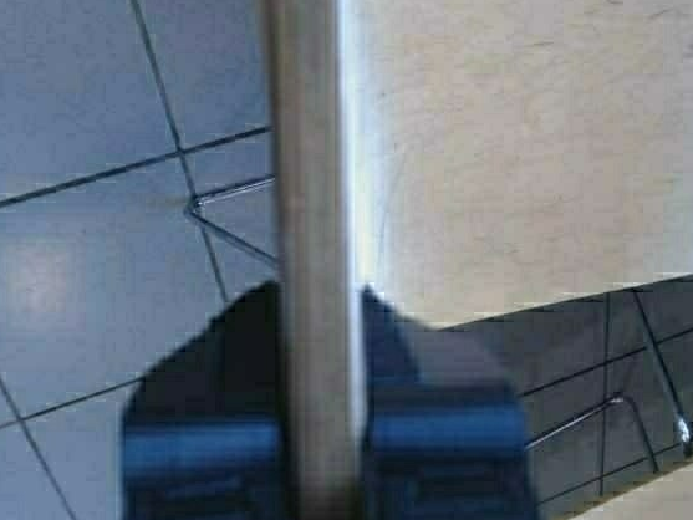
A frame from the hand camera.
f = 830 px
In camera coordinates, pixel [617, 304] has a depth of forty-five inches.
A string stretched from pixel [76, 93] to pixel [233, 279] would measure eleven inches.
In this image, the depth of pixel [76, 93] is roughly thirty-three inches.
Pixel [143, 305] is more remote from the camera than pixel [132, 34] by six inches.
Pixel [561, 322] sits forty-four inches from the camera.
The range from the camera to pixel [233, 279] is forty inches.
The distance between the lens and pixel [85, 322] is thirty-eight inches.
